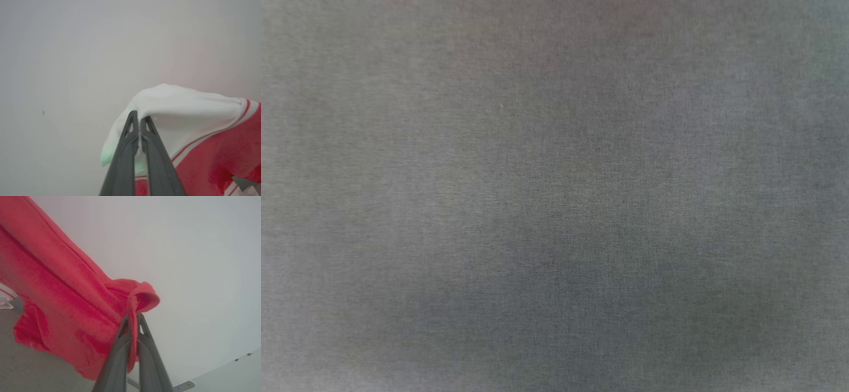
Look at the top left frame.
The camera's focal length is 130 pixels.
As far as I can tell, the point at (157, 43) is 23.8 cm from the camera.
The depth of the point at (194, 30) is 23.7 cm.
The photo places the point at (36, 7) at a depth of 24.5 cm.
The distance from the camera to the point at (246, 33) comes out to 24.6 cm.
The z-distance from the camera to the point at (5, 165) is 27.8 cm.
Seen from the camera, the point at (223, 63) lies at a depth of 25.9 cm.
